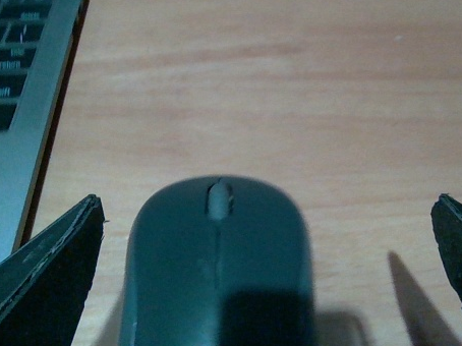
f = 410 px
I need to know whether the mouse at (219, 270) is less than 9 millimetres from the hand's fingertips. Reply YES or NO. NO
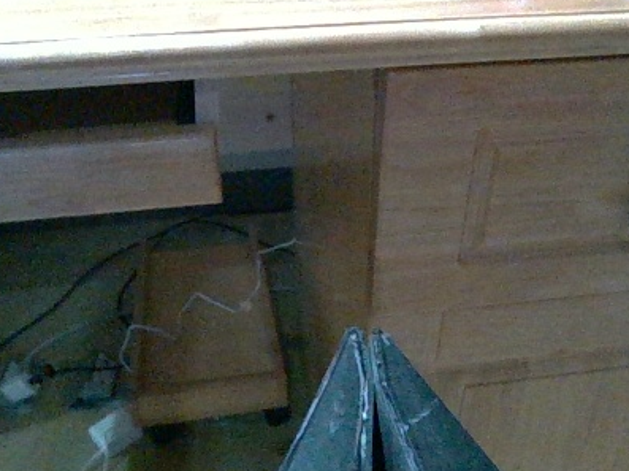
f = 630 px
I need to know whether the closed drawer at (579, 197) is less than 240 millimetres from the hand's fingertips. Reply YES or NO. NO
